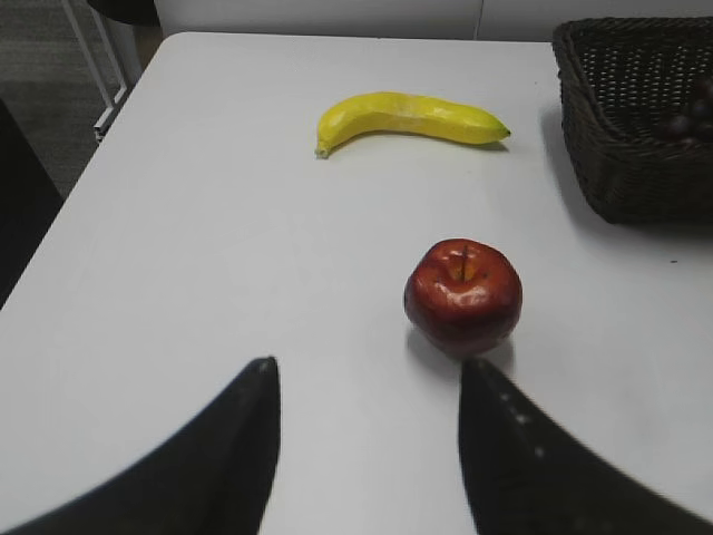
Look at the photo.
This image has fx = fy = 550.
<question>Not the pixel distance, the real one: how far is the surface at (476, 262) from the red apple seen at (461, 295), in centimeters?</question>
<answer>~2.7 centimeters.</answer>
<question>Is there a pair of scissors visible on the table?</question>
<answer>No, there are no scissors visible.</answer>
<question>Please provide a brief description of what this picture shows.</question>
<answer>A yellow banana and a red apple rest on a white tabletop near a dark woven basket, with two dark gripper fingers visible in the foreground.</answer>
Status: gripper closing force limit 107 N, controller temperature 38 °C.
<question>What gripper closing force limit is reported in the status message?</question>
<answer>107 N.</answer>
